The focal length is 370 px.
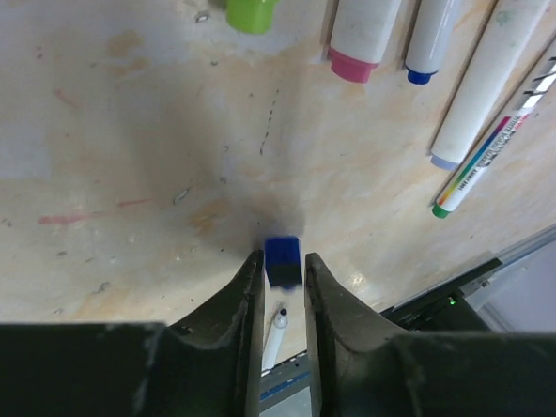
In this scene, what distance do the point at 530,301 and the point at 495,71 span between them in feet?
2.184

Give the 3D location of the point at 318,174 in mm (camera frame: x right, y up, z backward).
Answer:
(15, 12, -131)

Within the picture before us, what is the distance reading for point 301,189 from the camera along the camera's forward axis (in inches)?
5.20

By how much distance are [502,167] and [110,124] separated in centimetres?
22.2

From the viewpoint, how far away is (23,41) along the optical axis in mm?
62

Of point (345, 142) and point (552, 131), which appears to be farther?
point (552, 131)

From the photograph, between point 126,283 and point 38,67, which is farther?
point 126,283

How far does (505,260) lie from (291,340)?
362mm

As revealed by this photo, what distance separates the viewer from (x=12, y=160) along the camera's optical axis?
0.246 feet

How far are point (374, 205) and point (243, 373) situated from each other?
4.61 inches

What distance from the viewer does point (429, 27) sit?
94 millimetres

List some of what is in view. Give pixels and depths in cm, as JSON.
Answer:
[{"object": "blue cap", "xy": [282, 256], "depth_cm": 14.2}]

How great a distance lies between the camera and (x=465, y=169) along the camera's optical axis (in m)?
0.181

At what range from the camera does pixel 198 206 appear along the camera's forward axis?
112mm

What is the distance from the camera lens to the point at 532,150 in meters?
0.224

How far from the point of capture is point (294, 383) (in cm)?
35.4

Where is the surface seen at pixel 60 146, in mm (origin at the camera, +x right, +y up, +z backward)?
(-46, 13, -78)

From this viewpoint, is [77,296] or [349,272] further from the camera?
[349,272]
